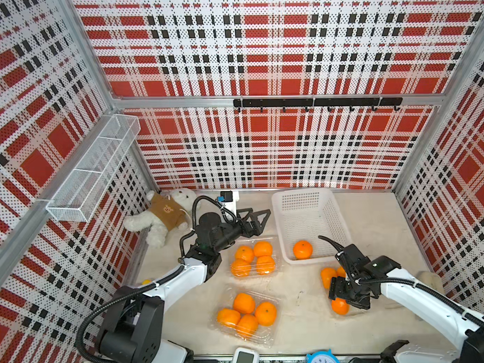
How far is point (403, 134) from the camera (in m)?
1.046
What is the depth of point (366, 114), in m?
0.984
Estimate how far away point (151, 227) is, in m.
1.017
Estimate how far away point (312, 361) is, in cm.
74.6
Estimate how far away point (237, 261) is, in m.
0.925
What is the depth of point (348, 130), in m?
1.036
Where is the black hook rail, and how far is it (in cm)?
(261, 103), 89.3 cm
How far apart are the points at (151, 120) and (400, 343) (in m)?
1.113
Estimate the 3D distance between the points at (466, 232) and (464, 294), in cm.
21.1
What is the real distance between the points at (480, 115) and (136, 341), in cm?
109.5
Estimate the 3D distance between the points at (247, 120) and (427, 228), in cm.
85.8
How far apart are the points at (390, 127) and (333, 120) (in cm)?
23.9
